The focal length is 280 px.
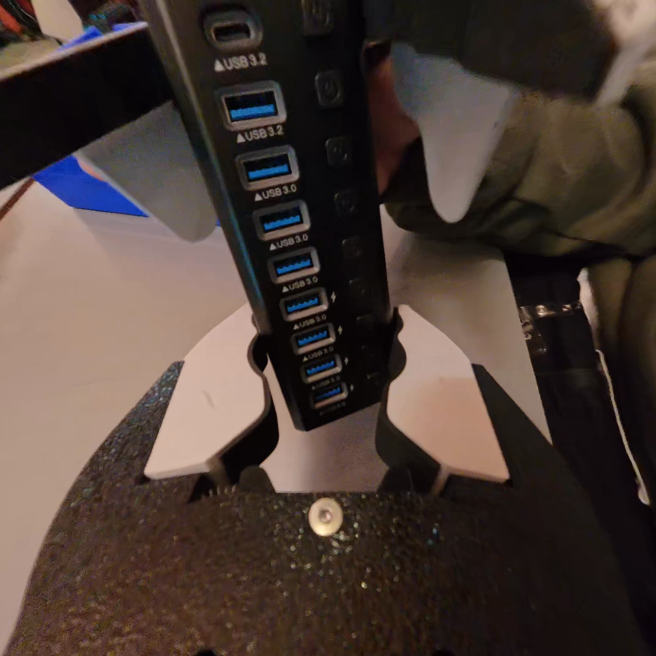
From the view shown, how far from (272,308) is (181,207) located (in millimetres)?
56

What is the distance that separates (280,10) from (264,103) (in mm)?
18

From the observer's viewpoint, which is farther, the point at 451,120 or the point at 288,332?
the point at 288,332

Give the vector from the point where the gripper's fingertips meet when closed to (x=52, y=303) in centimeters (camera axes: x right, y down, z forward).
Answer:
(-27.4, -1.4, 13.1)

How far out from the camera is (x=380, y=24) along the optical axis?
0.065m

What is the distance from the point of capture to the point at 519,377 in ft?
0.617

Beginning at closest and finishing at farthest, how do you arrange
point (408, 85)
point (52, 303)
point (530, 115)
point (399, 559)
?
point (399, 559) → point (408, 85) → point (530, 115) → point (52, 303)

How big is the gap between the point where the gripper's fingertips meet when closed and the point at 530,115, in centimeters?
16.6

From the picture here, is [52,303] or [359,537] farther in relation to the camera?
[52,303]

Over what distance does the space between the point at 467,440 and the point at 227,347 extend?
77 millimetres

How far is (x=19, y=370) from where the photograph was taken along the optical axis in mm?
240

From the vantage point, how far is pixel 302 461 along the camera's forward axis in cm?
18.1

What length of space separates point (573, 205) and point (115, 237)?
16.78 inches

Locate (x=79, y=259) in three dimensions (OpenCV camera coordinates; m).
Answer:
(-0.271, -0.075, 0.300)

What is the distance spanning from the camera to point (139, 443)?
6.5 centimetres

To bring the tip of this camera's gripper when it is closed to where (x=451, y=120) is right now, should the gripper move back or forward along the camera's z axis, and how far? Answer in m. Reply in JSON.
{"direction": "back", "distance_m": 0.071}

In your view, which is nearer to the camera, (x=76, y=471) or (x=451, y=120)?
(x=451, y=120)

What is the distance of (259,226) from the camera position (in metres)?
0.081

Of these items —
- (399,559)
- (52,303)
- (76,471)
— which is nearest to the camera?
(399,559)

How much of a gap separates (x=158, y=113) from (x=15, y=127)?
0.039 metres

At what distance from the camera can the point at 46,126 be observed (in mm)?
63

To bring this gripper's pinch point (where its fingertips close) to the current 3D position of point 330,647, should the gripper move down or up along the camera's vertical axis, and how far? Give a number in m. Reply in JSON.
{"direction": "down", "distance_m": 0.053}

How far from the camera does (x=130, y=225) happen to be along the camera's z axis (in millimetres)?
317

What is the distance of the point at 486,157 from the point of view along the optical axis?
67 millimetres

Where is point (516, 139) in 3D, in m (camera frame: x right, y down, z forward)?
(0.114, -0.114, 0.166)

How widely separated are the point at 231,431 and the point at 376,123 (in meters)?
0.140

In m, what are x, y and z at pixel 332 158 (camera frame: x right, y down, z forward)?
(0.001, -0.048, 0.079)
